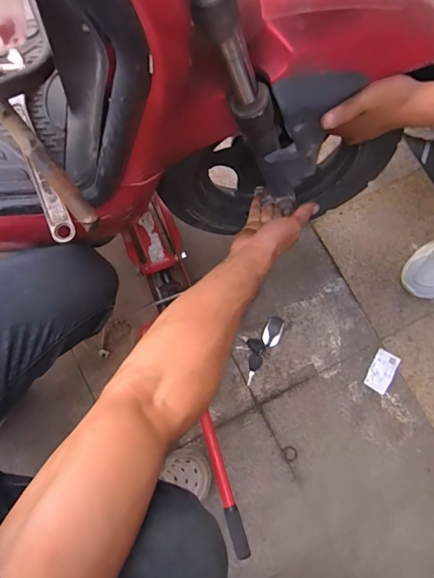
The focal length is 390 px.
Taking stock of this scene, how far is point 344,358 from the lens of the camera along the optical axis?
825 millimetres

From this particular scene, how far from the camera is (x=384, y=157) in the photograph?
0.657 metres

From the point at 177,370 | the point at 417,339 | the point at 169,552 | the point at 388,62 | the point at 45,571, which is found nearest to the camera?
the point at 45,571

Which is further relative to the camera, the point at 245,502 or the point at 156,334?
the point at 245,502

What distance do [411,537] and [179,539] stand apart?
0.636m

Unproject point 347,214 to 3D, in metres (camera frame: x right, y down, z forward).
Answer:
(0.296, -0.168, 0.904)

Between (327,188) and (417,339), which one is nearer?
(327,188)

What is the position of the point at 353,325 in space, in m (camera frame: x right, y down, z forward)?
(0.297, 0.081, 0.846)

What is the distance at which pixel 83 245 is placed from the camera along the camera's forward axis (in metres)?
0.606

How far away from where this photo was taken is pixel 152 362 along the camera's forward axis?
40.4 centimetres

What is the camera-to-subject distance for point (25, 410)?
787 mm

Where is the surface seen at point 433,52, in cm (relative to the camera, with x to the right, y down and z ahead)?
(24.0, -26.2, 45.4)

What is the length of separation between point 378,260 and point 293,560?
0.648 metres

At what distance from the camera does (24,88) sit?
462 millimetres

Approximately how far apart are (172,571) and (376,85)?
0.517 metres

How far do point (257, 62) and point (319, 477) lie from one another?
0.717 m

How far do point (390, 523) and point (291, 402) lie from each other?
289mm

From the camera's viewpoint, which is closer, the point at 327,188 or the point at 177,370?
the point at 177,370

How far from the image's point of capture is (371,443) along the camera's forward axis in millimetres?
777

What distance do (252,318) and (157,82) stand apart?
57.2 cm

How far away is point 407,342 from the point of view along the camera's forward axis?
83.5cm

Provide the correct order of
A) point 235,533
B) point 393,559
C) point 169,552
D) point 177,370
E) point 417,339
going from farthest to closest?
point 417,339
point 393,559
point 235,533
point 177,370
point 169,552

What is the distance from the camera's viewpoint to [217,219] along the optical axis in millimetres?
733
